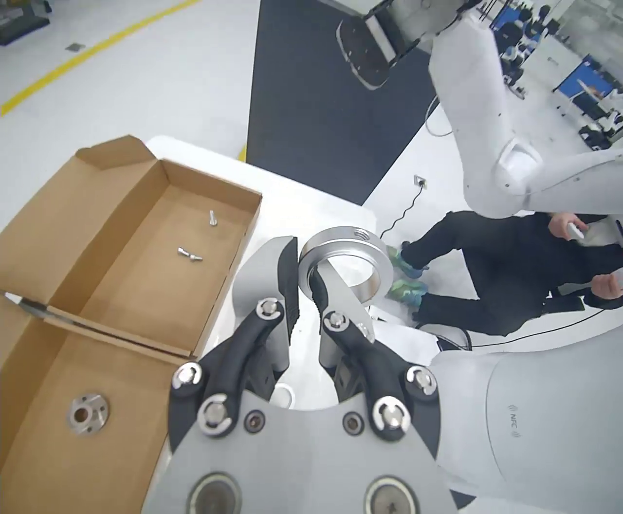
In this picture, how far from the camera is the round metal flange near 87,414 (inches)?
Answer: 11.6 inches
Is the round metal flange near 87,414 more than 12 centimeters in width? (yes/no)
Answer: no
